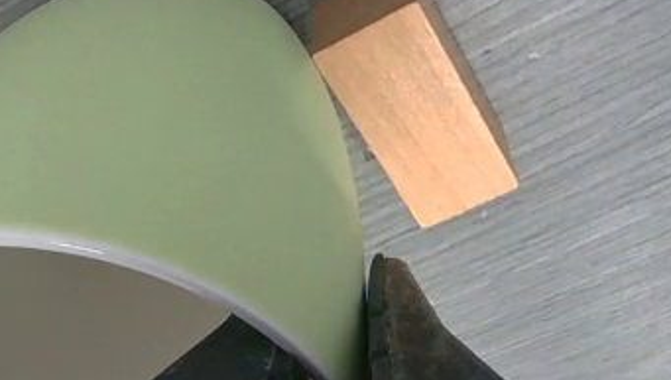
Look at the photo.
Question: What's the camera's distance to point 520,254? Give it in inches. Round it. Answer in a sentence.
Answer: From where the picture was taken, point 520,254 is about 9 in away.

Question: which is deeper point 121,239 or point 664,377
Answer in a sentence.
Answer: Of point 121,239 and point 664,377, the camera is farther from point 664,377.

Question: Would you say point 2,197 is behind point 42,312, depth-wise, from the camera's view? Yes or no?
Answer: No

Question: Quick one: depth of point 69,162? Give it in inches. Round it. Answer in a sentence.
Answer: The distance from the camera to point 69,162 is 4 in.

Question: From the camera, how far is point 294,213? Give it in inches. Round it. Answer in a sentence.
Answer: Point 294,213 is at a depth of 4 in.

